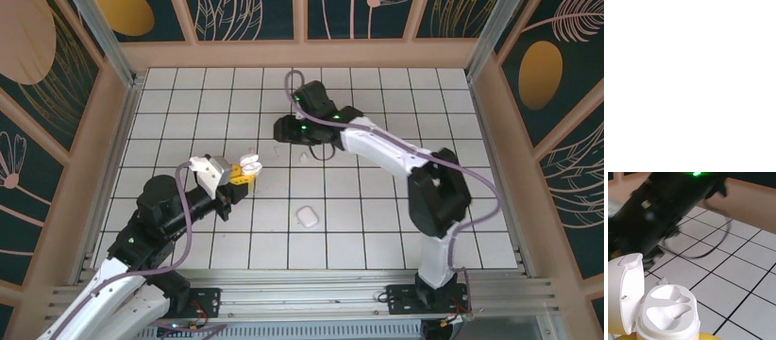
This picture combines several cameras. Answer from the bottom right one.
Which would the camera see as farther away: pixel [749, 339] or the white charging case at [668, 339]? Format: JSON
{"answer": "pixel [749, 339]"}
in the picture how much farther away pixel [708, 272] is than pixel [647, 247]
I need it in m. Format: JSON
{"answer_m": 0.322}
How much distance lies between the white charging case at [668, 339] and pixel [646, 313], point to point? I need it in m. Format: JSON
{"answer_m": 0.014}
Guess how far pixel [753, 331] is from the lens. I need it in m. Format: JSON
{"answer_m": 0.445}
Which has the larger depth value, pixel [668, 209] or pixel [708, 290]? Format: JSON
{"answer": "pixel [708, 290]"}
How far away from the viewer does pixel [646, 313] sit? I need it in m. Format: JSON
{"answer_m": 0.080}
